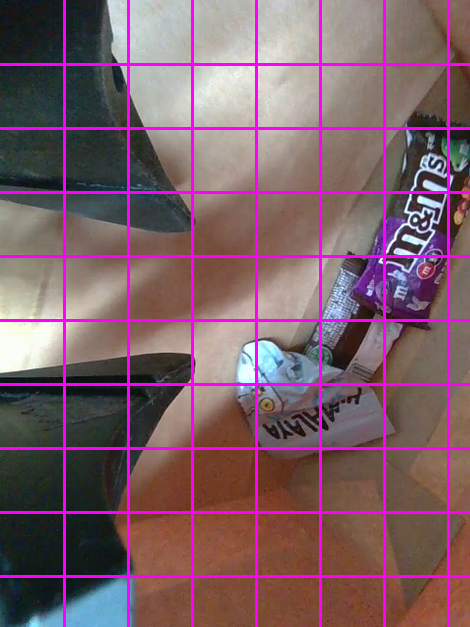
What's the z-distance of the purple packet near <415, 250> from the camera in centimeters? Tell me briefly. Roughly 24.8 cm.
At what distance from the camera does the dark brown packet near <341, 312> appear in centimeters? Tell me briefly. About 25.8 cm from the camera.
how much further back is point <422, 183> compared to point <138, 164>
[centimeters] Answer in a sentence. It's 15.4 cm deeper.
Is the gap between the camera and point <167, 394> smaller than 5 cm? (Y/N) N.
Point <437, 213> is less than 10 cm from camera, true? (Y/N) N.
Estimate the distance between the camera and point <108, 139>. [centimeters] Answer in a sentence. That's 6.9 cm.
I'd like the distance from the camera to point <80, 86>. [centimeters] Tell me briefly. 5.2 cm.
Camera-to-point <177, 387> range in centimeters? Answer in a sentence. I'd say 11.9 cm.
